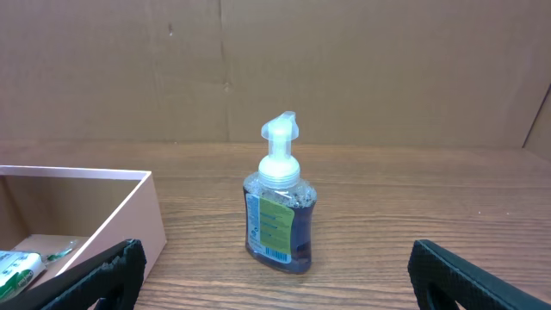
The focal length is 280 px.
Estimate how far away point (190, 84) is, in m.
0.583
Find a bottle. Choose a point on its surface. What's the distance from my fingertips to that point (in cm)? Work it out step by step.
Where the fingertips would meet: pixel (272, 256), depth ≈ 9.5 cm
Bottle: pixel (280, 195), depth ≈ 27.6 cm
Forward = object depth - fingertip depth = 27.6 - 9.5 = 18.1 cm
Right of the fingertips ≈ 0.7 cm
Down from the fingertips ≈ 0.6 cm
Distance = sqrt(forward^2 + right^2 + down^2) = sqrt(18.1^2 + 0.7^2 + 0.6^2) = 18.1 cm
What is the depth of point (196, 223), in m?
0.387
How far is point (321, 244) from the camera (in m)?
0.351
